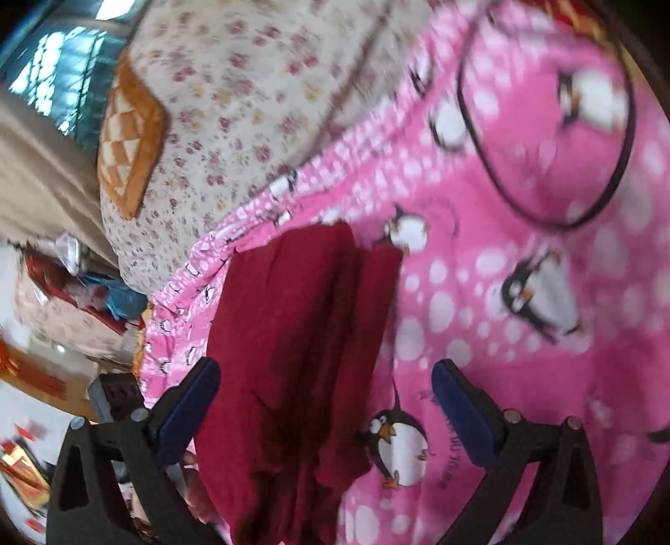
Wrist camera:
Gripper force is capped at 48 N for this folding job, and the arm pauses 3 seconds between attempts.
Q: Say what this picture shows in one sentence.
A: A two-fingered gripper is held over a folded dark red cloth on a pink penguin-print sheet, with floral-patterned upholstery or fabric behind it.
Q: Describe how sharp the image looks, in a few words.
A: Slightly soft and blurry
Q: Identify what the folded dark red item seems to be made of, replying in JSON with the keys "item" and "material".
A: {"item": "folded dark red item", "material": "fabric"}
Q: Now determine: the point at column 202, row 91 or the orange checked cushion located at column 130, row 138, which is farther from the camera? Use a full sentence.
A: Between the point at column 202, row 91 and the orange checked cushion located at column 130, row 138, the one lying at greater depth is the orange checked cushion located at column 130, row 138.
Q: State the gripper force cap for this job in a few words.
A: 48 N
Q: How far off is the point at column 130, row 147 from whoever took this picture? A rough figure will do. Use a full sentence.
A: Along the camera's viewing axis, the point at column 130, row 147 is 38 centimeters out.
